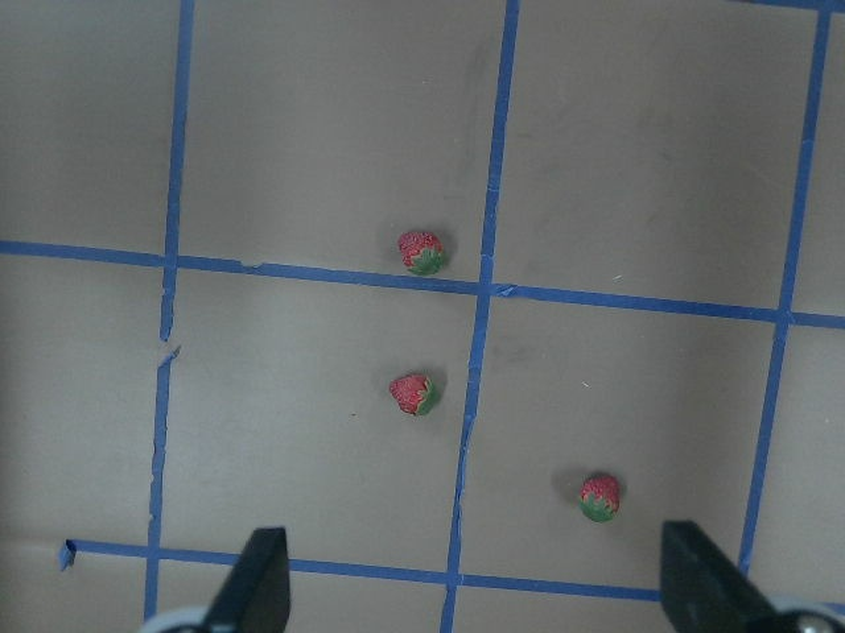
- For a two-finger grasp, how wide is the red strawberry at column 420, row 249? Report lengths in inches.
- 1.2 in
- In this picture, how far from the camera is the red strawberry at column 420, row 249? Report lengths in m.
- 0.443 m
